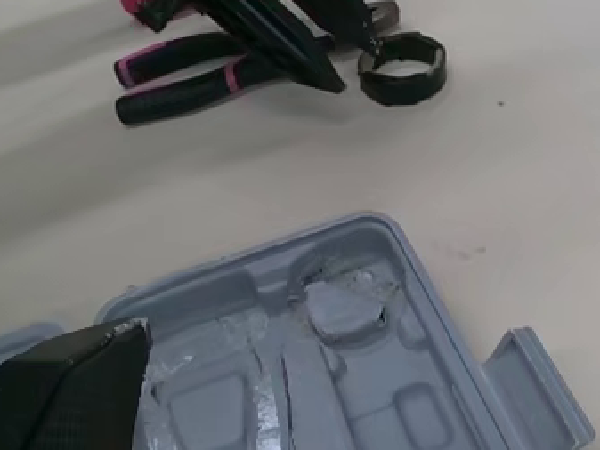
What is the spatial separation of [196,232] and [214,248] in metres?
0.014

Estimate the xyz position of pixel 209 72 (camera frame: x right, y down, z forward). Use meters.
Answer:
(-0.045, -0.077, 0.358)

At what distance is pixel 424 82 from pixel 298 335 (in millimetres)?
148

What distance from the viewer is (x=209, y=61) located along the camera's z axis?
390 millimetres

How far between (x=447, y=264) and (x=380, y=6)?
157mm

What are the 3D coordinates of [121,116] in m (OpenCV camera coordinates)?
(-0.091, -0.056, 0.366)

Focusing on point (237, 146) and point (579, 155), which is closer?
point (579, 155)

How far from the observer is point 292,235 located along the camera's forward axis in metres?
0.265

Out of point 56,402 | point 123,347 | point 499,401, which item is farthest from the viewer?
point 499,401

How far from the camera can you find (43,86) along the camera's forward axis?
0.418m

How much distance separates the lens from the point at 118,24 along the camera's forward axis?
0.450 meters

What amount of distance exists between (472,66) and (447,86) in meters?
0.020

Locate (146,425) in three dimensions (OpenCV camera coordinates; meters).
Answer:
(-0.052, 0.069, 0.238)

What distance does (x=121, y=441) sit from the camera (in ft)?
0.291

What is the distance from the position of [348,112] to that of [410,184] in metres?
0.060

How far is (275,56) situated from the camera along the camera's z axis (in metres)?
0.323

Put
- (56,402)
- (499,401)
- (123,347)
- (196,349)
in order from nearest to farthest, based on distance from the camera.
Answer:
(56,402) < (123,347) < (499,401) < (196,349)

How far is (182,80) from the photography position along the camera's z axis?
0.361 metres

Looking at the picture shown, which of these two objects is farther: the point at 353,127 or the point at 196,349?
the point at 353,127

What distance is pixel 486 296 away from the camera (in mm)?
258

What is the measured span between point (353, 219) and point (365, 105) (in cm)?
10.0

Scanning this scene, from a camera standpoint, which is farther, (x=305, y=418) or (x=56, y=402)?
(x=305, y=418)

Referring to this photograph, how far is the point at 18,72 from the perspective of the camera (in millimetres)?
434
